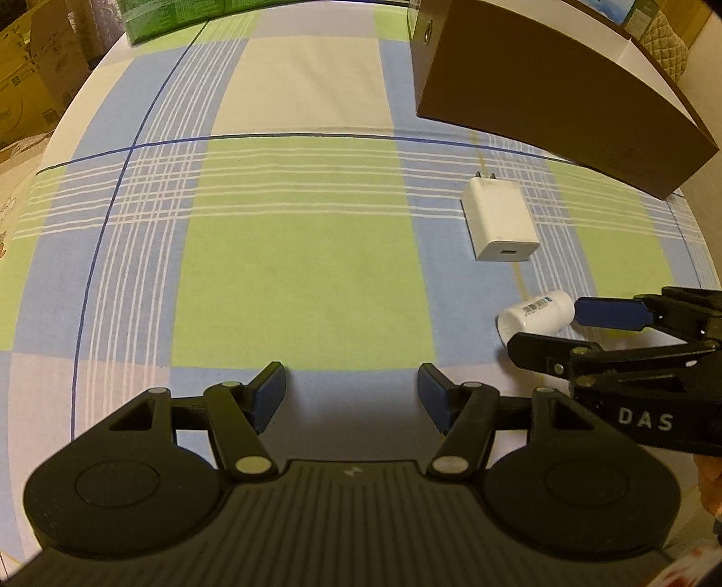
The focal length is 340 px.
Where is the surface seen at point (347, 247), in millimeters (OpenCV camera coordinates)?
(-4, -25, 203)

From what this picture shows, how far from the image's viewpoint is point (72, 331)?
0.528 feet

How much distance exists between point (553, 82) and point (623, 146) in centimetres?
11.5

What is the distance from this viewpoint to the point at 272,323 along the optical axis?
0.592 ft

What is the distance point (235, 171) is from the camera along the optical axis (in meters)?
0.217

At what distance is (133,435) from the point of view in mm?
60

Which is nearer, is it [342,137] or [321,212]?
[321,212]

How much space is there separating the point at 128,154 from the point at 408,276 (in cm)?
24.1

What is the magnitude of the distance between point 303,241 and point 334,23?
30.9 centimetres

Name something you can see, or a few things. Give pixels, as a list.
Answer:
- green package (166, 17)

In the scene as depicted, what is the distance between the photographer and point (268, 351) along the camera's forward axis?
0.174 meters

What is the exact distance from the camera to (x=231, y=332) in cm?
17.6

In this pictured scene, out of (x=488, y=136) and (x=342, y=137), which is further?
(x=488, y=136)

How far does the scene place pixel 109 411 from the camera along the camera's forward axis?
148 millimetres

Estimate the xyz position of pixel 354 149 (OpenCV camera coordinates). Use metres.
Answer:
(0.000, -0.102, 0.234)

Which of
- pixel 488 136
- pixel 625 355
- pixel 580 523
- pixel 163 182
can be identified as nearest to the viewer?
pixel 580 523

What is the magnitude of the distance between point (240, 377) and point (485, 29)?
26.8cm

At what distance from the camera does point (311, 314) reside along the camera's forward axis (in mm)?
185
